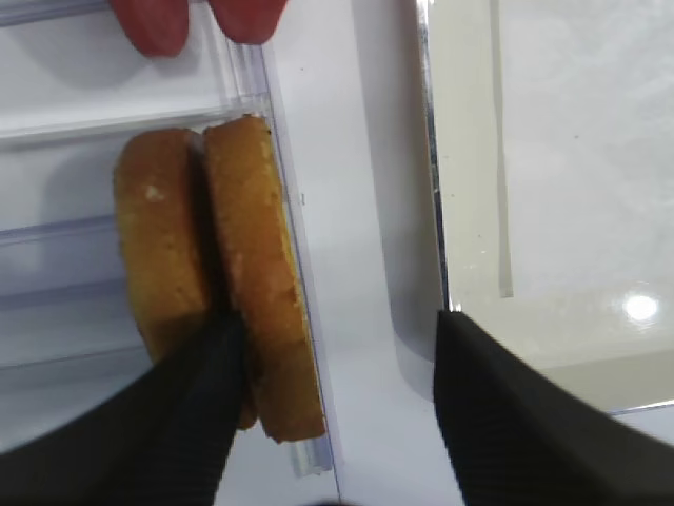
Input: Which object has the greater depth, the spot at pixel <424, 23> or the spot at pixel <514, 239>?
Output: Farther: the spot at pixel <514, 239>
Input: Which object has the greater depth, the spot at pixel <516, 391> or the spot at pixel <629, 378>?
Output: Farther: the spot at pixel <629, 378>
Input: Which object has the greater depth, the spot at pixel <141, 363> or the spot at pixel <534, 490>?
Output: Farther: the spot at pixel <141, 363>
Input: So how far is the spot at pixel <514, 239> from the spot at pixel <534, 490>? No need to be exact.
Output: About 169 mm.
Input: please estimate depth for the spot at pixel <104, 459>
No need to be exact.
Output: Roughly 62 mm.
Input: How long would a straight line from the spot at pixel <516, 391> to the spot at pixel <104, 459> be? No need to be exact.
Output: Roughly 59 mm in a straight line.
